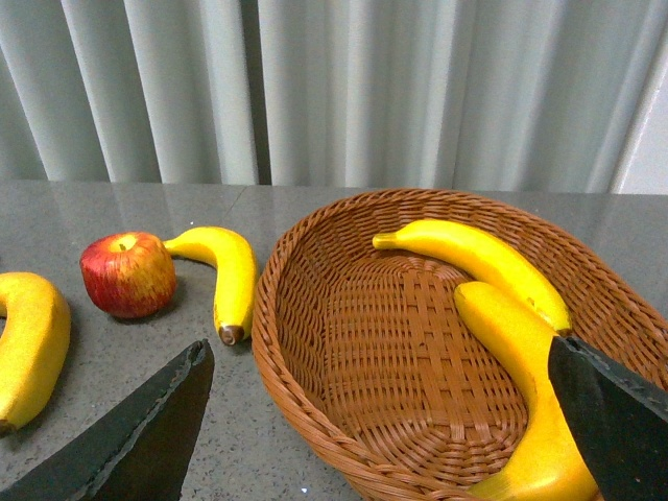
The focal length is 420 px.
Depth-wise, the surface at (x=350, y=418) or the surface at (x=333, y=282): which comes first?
surface at (x=350, y=418)
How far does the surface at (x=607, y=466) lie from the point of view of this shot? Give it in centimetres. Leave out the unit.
8.2
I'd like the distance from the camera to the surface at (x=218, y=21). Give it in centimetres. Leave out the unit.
53.7
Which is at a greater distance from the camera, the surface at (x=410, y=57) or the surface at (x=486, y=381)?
surface at (x=410, y=57)
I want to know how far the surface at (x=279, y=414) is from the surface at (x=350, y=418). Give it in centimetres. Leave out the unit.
4.9
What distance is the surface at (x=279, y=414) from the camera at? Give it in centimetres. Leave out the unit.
27.4
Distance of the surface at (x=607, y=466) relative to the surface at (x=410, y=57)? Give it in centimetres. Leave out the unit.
59.8
